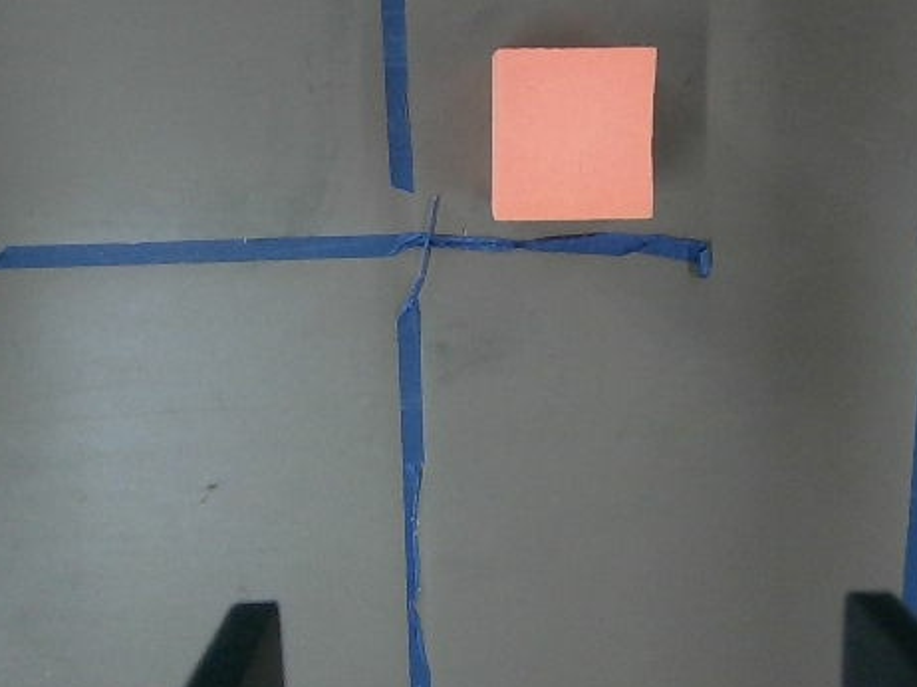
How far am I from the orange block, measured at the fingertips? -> 21.2cm
